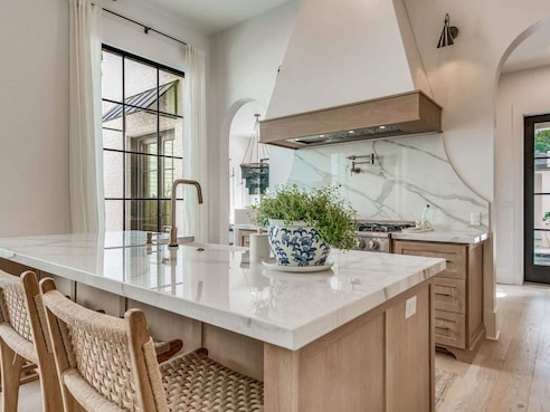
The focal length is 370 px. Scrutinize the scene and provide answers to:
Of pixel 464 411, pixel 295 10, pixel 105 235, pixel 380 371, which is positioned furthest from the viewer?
pixel 295 10

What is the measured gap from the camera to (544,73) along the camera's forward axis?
484 cm

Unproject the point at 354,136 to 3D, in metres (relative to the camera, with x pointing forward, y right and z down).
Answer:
(3.50, 0.76, -0.66)

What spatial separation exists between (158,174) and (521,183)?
4.80 metres

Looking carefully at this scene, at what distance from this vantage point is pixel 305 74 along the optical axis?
3.39 m

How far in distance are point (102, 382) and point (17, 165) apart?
326cm

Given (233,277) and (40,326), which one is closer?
(40,326)

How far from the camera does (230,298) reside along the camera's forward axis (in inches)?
36.0

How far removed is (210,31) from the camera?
5.06 meters

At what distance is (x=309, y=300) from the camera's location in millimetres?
893

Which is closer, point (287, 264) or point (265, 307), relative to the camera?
point (265, 307)

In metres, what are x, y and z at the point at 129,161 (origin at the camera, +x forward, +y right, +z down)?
(4.34, -1.71, -0.53)

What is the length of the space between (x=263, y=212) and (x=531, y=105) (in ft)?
17.1

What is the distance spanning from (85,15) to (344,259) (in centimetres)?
374

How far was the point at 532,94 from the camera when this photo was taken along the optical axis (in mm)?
4920

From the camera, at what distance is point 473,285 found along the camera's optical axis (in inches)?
108

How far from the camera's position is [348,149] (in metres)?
3.74

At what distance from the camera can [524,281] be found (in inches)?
199

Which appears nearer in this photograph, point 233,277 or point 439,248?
point 233,277

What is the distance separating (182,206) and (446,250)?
3.43 metres

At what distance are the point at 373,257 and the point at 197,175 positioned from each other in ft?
12.0

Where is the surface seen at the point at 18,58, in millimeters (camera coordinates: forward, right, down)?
(3330, -2309, -1330)

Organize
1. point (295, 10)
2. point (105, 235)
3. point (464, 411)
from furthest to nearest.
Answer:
1. point (295, 10)
2. point (105, 235)
3. point (464, 411)
